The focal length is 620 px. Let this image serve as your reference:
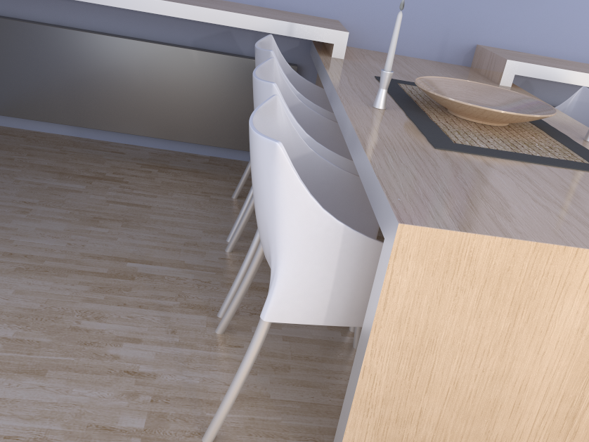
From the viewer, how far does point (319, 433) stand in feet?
5.43

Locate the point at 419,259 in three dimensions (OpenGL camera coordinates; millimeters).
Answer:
(247, -76, -1222)

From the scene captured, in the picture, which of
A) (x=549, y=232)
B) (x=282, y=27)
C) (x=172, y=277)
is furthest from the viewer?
(x=282, y=27)

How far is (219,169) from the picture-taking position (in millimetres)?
3386

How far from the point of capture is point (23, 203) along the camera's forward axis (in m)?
2.62

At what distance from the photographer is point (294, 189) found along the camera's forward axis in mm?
1323

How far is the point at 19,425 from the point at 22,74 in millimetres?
2260

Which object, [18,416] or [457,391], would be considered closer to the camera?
[457,391]

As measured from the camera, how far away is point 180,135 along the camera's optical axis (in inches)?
134

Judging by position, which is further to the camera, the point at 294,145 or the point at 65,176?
the point at 65,176

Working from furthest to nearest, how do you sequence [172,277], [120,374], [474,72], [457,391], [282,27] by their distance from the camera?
[474,72] > [282,27] > [172,277] > [120,374] > [457,391]

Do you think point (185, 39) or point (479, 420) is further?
point (185, 39)

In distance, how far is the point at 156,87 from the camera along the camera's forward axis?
3.30 meters

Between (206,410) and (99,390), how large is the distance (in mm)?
292

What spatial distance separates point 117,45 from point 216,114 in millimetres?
607

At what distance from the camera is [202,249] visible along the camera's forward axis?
2.50 meters

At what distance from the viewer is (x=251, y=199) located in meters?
2.42

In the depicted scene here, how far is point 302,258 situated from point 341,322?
20cm

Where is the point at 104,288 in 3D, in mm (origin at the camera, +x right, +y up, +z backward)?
(-649, -230, -2130)

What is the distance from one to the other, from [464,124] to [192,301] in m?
1.10

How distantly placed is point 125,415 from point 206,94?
82.3 inches

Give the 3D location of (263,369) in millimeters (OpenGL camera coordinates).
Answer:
(-94, -446, -1868)

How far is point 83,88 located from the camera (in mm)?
3287
